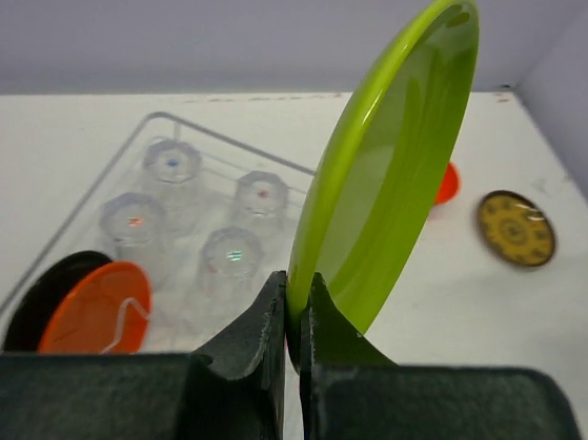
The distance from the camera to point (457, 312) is 58.8 cm.
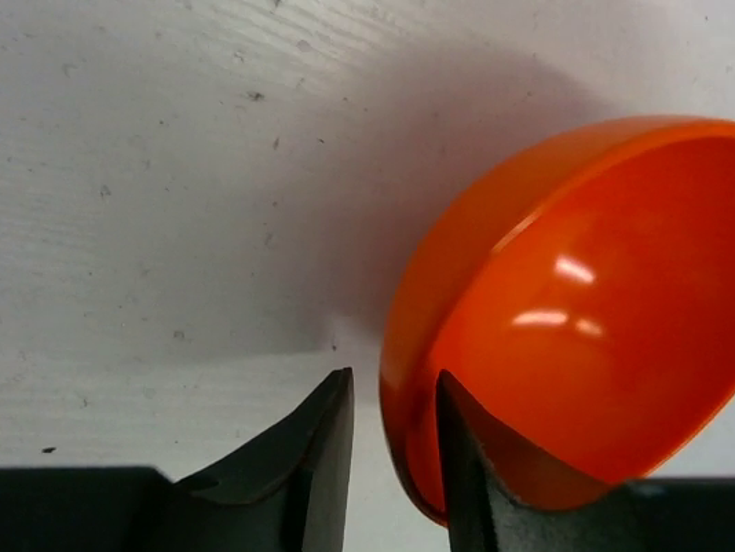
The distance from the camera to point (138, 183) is 11.6 cm.
